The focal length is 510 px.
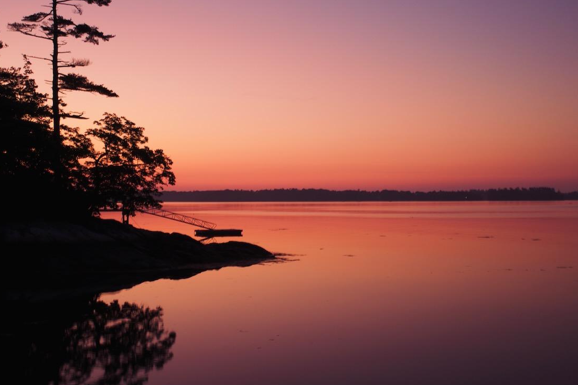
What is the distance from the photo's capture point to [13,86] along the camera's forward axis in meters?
40.8

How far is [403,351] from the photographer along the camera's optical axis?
1849 cm

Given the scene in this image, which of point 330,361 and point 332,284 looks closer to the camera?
point 330,361

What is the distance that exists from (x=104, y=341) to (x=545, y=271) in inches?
1229

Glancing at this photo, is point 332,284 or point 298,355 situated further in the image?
point 332,284

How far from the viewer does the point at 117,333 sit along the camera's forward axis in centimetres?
2048

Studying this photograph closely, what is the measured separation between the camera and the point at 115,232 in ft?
132

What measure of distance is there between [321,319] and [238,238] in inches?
1982

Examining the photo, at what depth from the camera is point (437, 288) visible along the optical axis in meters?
31.1

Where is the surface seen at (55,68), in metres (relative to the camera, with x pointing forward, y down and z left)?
(39.60, -9.58, 18.02)

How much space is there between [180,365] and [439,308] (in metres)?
14.0

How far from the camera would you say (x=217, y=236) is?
75.3m

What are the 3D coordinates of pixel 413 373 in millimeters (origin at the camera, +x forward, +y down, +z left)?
(16075, 5574, -3849)

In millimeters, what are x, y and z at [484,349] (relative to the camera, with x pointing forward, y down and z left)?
(18576, 5624, -7018)

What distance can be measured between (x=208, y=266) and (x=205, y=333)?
20410 mm

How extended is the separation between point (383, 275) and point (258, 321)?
15.6 m

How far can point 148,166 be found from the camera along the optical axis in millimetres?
48184

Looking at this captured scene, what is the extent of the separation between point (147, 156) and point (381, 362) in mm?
35783

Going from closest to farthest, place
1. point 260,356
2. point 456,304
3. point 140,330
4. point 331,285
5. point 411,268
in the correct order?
point 260,356, point 140,330, point 456,304, point 331,285, point 411,268

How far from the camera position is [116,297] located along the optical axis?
28.2m

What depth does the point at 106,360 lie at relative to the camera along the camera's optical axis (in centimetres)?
1715

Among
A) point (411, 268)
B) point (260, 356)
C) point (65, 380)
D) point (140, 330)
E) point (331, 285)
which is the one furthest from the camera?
point (411, 268)

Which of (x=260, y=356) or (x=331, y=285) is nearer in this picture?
(x=260, y=356)
